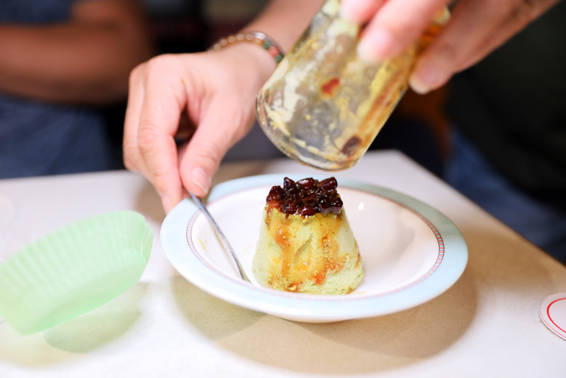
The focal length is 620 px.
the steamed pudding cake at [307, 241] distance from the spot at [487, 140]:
0.33 metres
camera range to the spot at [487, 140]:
0.61 metres
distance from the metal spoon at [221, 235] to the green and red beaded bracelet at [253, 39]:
0.19 metres
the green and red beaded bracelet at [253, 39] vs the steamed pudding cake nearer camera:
The steamed pudding cake
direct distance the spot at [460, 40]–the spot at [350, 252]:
0.14 metres
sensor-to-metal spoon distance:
0.36 metres
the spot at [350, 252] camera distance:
0.36 metres
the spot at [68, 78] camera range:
0.59 metres
